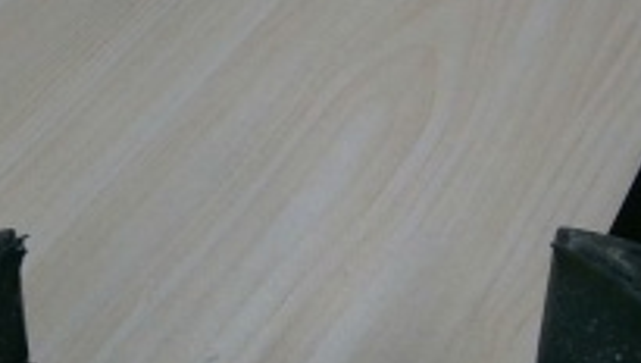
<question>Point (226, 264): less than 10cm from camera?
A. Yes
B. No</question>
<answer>B</answer>
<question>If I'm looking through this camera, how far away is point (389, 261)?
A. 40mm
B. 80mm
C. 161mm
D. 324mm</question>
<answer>C</answer>
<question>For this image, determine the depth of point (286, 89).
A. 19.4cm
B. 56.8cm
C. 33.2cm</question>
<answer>A</answer>
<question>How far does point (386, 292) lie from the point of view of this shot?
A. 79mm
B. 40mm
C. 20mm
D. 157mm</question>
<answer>D</answer>
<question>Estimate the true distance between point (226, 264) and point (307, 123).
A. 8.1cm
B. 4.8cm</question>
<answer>B</answer>
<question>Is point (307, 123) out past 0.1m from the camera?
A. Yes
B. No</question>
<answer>A</answer>
